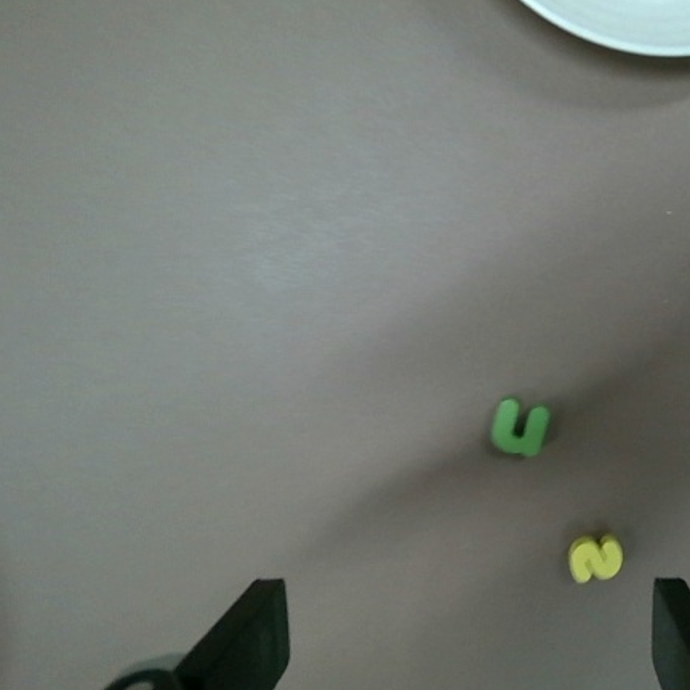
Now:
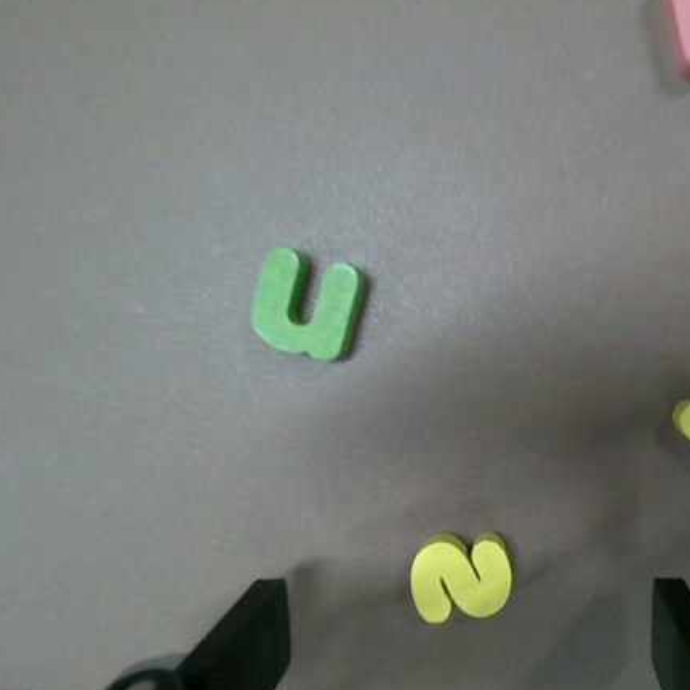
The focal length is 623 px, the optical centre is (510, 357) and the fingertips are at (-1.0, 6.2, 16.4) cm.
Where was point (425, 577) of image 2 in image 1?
[578, 560]
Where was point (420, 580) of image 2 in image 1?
[574, 561]
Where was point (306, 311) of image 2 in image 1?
[516, 428]
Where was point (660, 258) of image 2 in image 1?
out of view
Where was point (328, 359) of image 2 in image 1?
[532, 455]
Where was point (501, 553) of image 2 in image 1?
[617, 547]
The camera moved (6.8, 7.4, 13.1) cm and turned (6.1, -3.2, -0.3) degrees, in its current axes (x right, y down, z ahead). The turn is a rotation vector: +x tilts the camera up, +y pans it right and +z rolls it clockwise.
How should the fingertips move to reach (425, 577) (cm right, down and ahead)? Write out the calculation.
Same point in image 1: (578, 560)
Lens distortion: small
With the camera's turn undone = (578, 560) rotated by (-6.1, 3.2, 0.3) degrees = (616, 639)
Disparity in x = 616 - 425 = 191 px
Pixels from centre = 616 - 510 = 106 px
Depth = (focal length × move right - pixels from centre × move ahead) / disparity = (623 × 6.8 - 106 × 13.1) / 191 = (4236.4 - 1388.6) / 191 = 2847.8 / 191 = 14.9 cm
Right of the camera = (x - centre x) × depth / focal length = (425 - 510) × 14.9 / 623 = -2.0 cm
Down from the camera = (y - centre y) × depth / focal length = (577 - 357) × 14.9 / 623 = 5.3 cm
From the fingertips = (right, down, depth) - fingertips = (-2.0, 5.3, 14.9) - (-1.0, 6.2, 16.4) = (-1.0, -0.9, -1.5) cm
Between the fingers? maybe
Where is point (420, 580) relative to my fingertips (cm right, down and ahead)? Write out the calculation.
Same point in image 1: (574, 561)
Lens distortion: small
With the camera's turn undone = (574, 561) rotated by (-6.1, 3.2, 0.3) degrees = (612, 640)
Disparity in x = 612 - 420 = 192 px
Pixels from centre = 612 - 510 = 102 px
Depth = (focal length × move right - pixels from centre × move ahead) / disparity = (623 × 6.8 - 102 × 13.1) / 192 = (4236.4 - 1336.2) / 192 = 2900.2 / 192 = 15.1 cm
Right of the camera = (x - centre x) × depth / focal length = (420 - 510) × 15.1 / 623 = -2.2 cm
Down from the camera = (y - centre y) × depth / focal length = (580 - 357) × 15.1 / 623 = 5.4 cm
From the fingertips = (right, down, depth) - fingertips = (-2.2, 5.4, 15.1) - (-1.0, 6.2, 16.4) = (-1.2, -0.8, -1.3) cm
Between the fingers? yes
